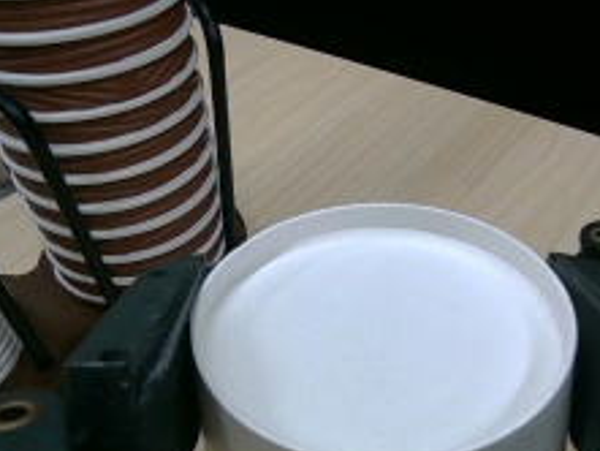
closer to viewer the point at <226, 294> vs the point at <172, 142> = point at <226, 294>
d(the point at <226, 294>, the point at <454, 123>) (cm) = 33.3
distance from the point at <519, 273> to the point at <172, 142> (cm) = 17.7
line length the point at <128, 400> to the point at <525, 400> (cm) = 4.9
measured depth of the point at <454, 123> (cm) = 39.4
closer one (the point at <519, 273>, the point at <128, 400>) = point at <128, 400>
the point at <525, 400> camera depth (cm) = 7.2
